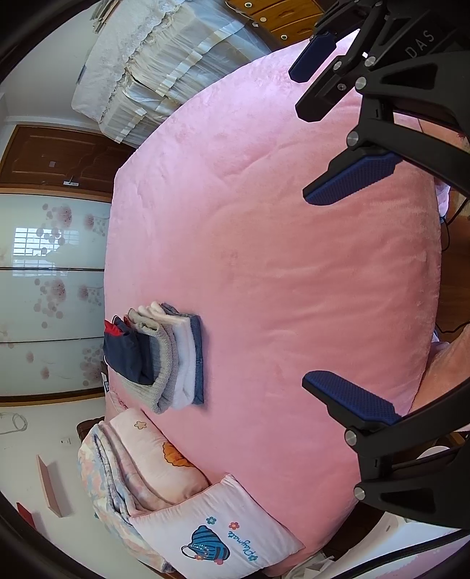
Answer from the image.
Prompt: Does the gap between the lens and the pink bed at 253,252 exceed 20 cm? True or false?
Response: True

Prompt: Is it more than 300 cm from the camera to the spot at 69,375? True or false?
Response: False

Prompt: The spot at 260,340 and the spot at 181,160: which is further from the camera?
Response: The spot at 181,160

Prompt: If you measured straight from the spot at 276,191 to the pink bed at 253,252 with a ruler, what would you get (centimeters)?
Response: Around 13.4 cm

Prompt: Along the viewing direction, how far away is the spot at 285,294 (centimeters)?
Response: Around 40.3 cm

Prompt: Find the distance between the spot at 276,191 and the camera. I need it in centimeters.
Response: Around 40.9 cm

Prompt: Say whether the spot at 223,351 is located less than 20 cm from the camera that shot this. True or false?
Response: False

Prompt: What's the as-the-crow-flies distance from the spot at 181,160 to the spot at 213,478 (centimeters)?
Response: Around 112.6 cm

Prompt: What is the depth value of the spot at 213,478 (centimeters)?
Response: Around 57.5 cm

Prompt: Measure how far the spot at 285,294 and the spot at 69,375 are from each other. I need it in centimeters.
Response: Around 248.5 cm

